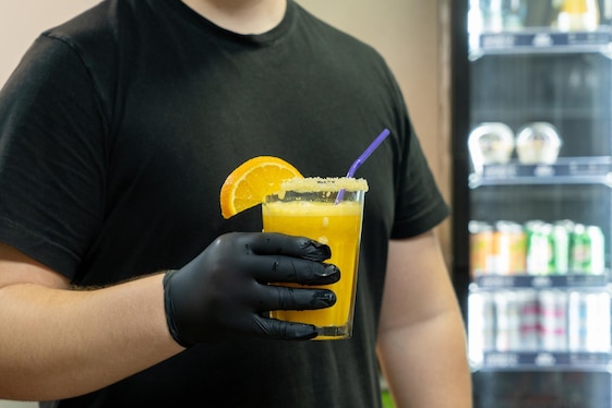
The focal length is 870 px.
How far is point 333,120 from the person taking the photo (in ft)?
5.02

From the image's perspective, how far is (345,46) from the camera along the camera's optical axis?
168cm

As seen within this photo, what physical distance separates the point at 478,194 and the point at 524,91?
45cm

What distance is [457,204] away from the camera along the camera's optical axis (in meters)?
2.99

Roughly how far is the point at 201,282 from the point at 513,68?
2627 millimetres

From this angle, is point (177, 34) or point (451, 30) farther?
point (451, 30)

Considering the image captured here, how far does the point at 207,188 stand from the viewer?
4.43 ft

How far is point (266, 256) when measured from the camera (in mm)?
1043

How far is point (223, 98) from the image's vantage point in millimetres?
1414

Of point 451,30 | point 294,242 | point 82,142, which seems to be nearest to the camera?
point 294,242

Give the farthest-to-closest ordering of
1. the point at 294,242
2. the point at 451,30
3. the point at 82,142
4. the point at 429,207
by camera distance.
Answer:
1. the point at 451,30
2. the point at 429,207
3. the point at 82,142
4. the point at 294,242

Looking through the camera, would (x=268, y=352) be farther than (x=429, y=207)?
No

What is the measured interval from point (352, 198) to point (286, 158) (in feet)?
1.14

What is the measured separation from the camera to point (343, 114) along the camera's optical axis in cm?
155

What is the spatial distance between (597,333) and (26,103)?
2.61 metres

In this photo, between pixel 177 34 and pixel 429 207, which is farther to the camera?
pixel 429 207

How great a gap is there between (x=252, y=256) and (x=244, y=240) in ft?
0.08

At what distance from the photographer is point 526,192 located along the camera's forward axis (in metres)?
3.46

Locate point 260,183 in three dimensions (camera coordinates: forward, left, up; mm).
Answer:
(1136, 60, 26)

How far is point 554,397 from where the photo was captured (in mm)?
3446

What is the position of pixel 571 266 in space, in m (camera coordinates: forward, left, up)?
(3.26, -0.99, -0.23)

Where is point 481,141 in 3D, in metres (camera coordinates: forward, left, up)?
(3.34, -0.67, 0.24)

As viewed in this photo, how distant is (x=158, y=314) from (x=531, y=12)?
2675 millimetres
